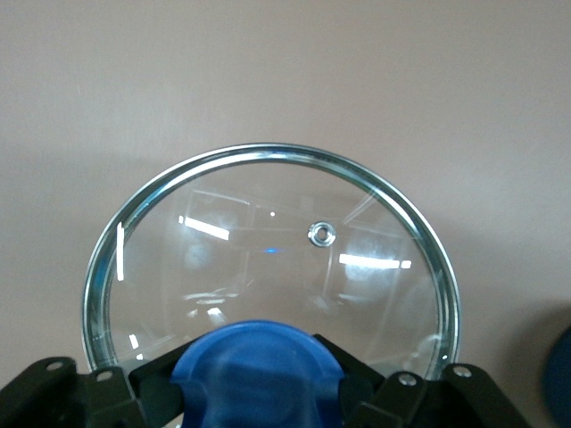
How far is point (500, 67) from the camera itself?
1.092 feet

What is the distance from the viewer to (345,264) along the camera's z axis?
30.9cm

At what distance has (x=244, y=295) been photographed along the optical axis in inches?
12.21

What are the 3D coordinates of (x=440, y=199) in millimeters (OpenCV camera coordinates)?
(152, -19, 345)

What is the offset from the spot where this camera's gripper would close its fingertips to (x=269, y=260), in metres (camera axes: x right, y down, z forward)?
(-0.006, -0.023, 0.150)

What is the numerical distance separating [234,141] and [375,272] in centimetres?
18.2

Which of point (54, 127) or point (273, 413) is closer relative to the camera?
point (273, 413)

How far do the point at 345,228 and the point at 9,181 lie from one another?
336 millimetres

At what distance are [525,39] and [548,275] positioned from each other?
0.235 metres

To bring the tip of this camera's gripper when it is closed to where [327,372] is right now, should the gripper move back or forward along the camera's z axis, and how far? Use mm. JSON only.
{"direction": "back", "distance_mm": 51}

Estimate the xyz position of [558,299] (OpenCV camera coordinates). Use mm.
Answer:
(279, 84, 354)

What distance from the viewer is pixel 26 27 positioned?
329mm

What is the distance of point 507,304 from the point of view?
1.164 feet

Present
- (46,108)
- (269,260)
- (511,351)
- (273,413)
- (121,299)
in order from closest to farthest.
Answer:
(273,413) < (121,299) < (269,260) < (46,108) < (511,351)

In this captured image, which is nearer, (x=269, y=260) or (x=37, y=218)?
(x=269, y=260)

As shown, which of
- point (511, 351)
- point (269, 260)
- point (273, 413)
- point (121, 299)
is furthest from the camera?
point (511, 351)

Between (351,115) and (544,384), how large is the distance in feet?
1.109

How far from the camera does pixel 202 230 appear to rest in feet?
0.877

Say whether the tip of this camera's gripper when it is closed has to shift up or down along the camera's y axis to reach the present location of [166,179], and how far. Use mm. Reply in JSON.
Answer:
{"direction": "up", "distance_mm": 79}

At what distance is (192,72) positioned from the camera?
333 mm

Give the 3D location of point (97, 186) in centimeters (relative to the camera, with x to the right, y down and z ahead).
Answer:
(-19.1, -3.1, 34.4)

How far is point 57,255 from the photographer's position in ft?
1.149

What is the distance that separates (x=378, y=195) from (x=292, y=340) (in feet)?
0.258

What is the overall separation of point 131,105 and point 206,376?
30.1 centimetres

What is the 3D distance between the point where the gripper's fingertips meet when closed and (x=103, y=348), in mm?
79

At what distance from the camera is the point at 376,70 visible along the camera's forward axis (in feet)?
1.094
